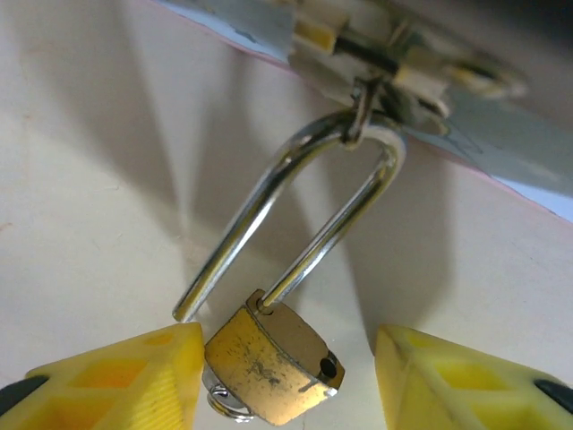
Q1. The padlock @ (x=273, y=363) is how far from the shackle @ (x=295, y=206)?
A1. Approximately 3.9 cm.

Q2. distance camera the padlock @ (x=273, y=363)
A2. Approximately 8.2 cm.

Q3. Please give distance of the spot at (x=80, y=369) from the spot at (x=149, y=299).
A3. Approximately 4.2 cm.

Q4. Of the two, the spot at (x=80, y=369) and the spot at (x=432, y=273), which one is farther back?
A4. The spot at (x=432, y=273).

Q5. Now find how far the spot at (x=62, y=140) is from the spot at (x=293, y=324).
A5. Approximately 8.9 cm.

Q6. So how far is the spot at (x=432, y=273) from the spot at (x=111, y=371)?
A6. Approximately 7.8 cm.

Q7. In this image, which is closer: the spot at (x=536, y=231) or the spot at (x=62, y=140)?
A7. The spot at (x=536, y=231).

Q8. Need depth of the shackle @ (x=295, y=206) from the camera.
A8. Approximately 9.5 cm.

